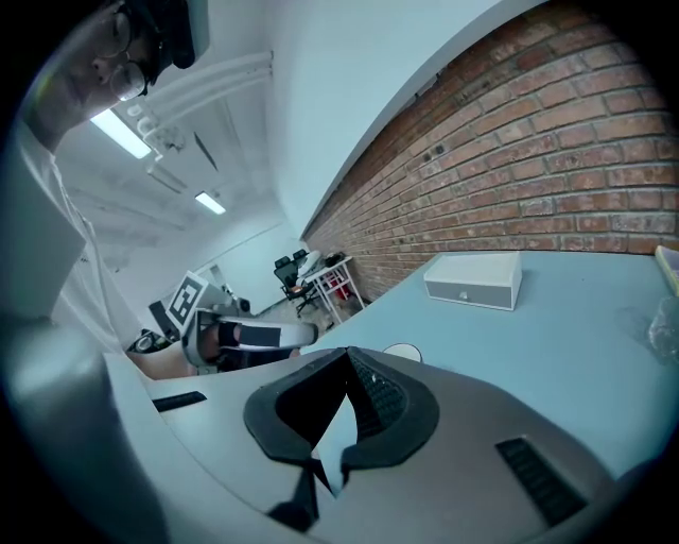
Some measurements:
checking depth order, point (349, 184) or point (396, 329) nearer the camera? Reply in plain English.
Between point (396, 329) and point (349, 184), the nearer to the camera turns out to be point (396, 329).
Can you see whether point (306, 209) or point (305, 298) is farther from the camera? Reply in plain English.
For point (306, 209) versus point (305, 298), the deeper object is point (305, 298).
Of point (213, 311) and point (470, 318), which one is farther from the camera? Reply in plain English.
Between point (213, 311) and point (470, 318), the one that lies farther from the camera is point (470, 318).
Tell me how far it is between point (255, 199) and point (396, 329). Reply in plain English.
Measured point to point, point (255, 199) and point (396, 329) are 4886 mm apart.
Estimate depth: point (255, 199). Reply in plain English.
Looking through the camera, point (255, 199) is about 3913 mm away.
